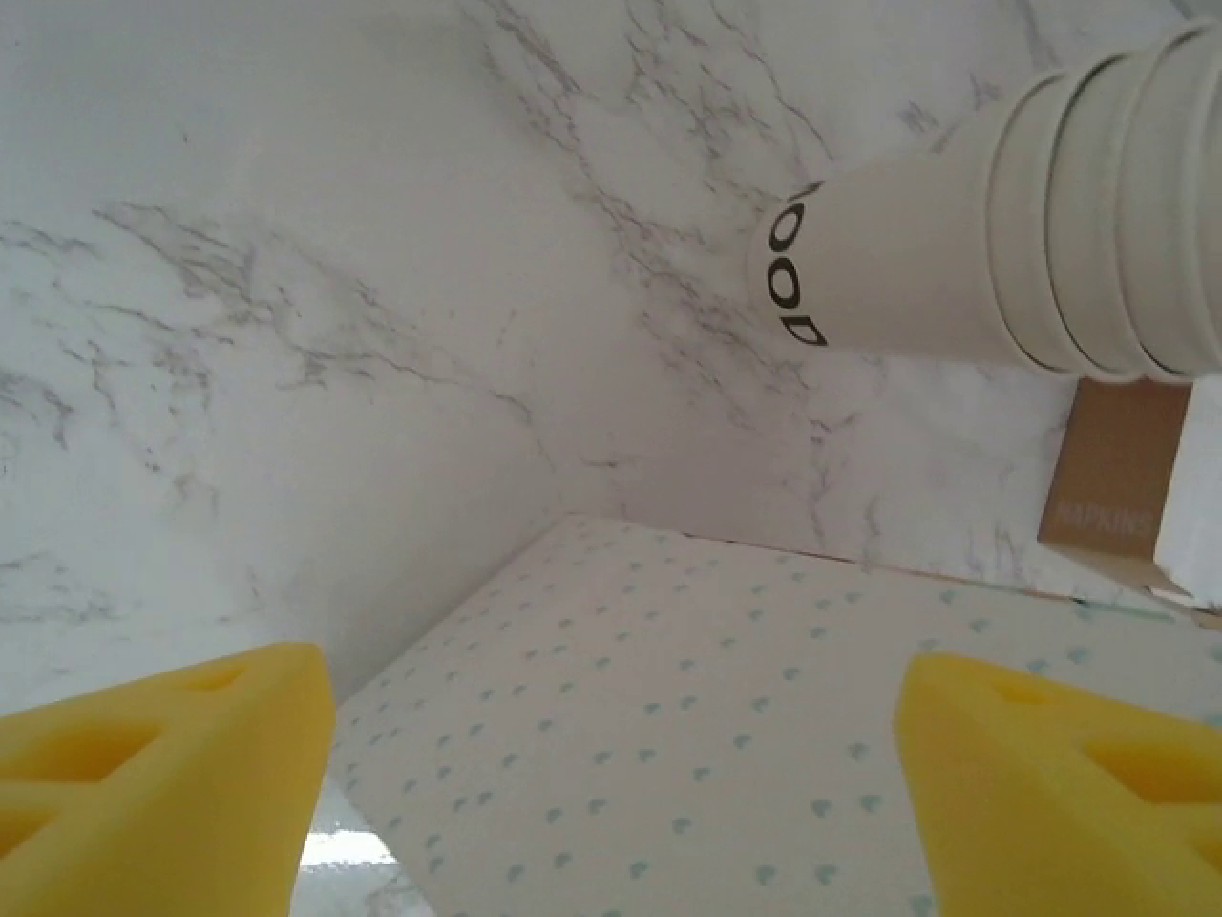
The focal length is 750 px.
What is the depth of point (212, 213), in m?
0.201
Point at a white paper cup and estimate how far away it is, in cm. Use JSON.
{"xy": [1159, 167], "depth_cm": 15.9}
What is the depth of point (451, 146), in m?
0.232
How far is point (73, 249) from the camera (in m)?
0.187
